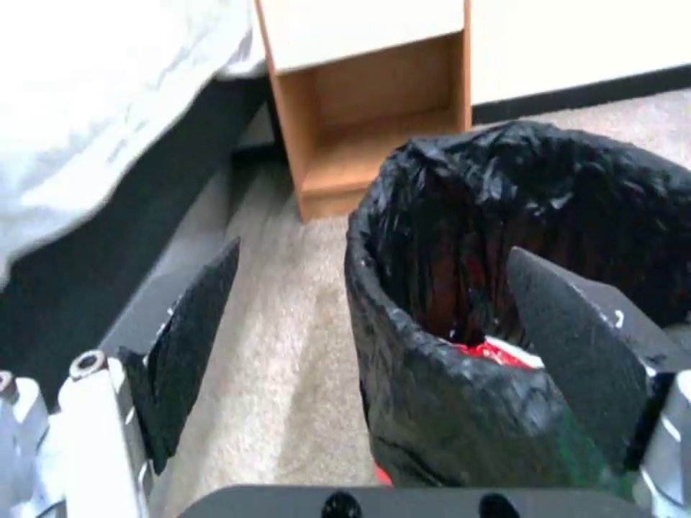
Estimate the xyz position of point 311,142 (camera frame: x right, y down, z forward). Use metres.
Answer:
(-0.086, -0.227, 0.910)

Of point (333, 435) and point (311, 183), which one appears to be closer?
point (333, 435)

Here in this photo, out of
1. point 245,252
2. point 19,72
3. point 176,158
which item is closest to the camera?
point 19,72

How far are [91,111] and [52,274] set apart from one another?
126mm

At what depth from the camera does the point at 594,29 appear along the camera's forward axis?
2.835 feet

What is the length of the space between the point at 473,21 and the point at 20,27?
905 mm

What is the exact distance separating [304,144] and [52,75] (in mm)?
600

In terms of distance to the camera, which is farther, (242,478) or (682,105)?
(682,105)

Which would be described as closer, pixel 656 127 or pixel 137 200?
pixel 137 200

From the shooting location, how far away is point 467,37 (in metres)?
0.632

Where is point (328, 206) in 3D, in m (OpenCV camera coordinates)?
(-0.038, -0.094, 0.836)

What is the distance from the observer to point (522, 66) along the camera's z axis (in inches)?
36.41

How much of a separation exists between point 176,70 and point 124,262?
19.4cm

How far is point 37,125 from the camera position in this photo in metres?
0.270

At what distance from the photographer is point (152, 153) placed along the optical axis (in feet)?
1.556

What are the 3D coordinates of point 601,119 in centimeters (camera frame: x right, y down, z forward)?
(66.2, -27.0, 89.3)

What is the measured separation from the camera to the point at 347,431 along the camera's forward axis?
0.481 metres

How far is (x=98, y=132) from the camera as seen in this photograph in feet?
1.094

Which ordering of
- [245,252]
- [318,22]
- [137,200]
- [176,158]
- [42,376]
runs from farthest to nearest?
[245,252]
[318,22]
[176,158]
[137,200]
[42,376]

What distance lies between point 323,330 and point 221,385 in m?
0.181

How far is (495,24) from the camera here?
0.885m

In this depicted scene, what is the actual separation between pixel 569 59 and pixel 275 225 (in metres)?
0.827

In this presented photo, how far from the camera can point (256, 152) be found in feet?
3.749
